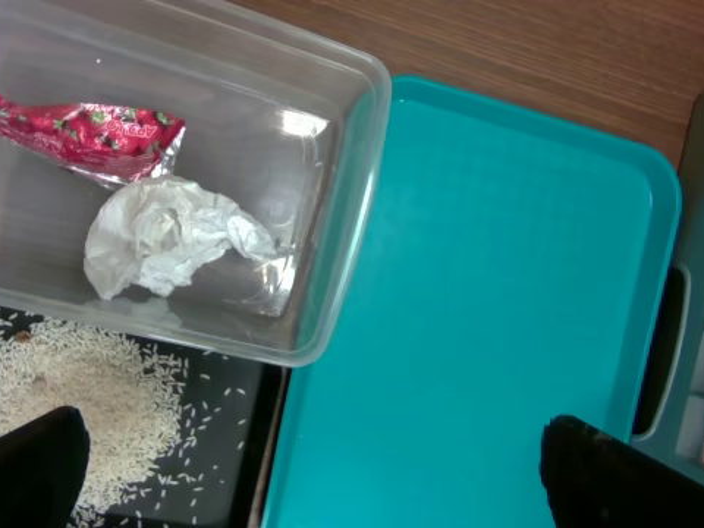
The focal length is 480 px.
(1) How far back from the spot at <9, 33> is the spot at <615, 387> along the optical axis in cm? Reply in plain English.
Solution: 12.5 centimetres, approximately.
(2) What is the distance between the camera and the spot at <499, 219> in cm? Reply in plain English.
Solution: Looks like 41.0 centimetres.
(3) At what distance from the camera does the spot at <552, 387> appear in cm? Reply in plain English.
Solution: Looks like 42.6 centimetres.
